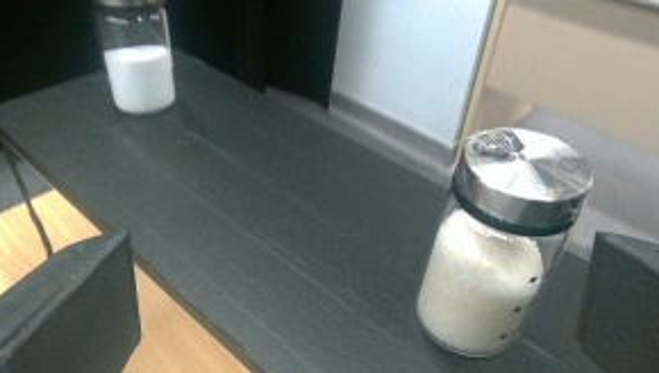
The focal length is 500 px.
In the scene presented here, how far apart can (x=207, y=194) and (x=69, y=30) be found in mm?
947

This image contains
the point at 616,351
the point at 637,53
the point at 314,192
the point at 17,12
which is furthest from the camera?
the point at 637,53

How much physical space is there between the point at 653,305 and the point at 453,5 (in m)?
1.89

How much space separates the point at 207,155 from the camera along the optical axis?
44.8cm

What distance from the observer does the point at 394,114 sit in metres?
2.20

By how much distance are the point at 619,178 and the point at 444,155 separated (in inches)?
29.60

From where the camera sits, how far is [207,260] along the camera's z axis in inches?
13.70

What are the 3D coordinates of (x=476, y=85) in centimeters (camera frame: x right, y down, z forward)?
(54.4, -37.4, 188.8)

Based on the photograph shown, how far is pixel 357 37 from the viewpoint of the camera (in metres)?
2.17

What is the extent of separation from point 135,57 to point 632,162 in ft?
7.55

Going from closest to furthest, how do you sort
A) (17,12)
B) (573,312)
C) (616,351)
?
(616,351) < (573,312) < (17,12)

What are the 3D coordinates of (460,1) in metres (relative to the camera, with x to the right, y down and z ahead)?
(0.456, -0.647, 1.790)

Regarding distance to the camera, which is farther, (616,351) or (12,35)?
(12,35)

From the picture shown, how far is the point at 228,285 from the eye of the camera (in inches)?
13.05

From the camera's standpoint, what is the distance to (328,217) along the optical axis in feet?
1.28

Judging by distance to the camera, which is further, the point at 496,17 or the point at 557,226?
the point at 496,17

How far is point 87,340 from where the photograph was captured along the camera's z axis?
75 millimetres

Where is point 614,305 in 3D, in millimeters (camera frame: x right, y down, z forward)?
(51, 21, 88)

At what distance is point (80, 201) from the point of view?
391mm

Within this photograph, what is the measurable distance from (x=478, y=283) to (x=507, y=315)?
0.097 feet

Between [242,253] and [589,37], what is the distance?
1.59 metres

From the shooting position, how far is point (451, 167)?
2.03m
